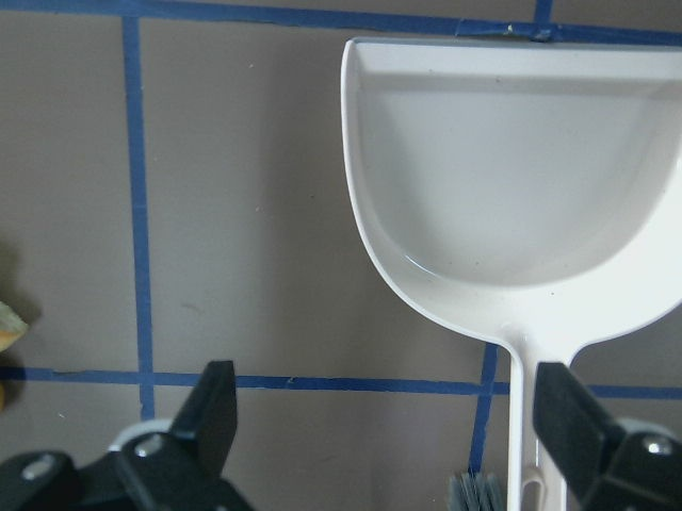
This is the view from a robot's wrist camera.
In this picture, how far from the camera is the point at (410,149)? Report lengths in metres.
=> Approx. 0.313m.
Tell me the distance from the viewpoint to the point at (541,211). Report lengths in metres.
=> Approx. 0.322m.
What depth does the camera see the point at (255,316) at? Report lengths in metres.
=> Approx. 0.332m.
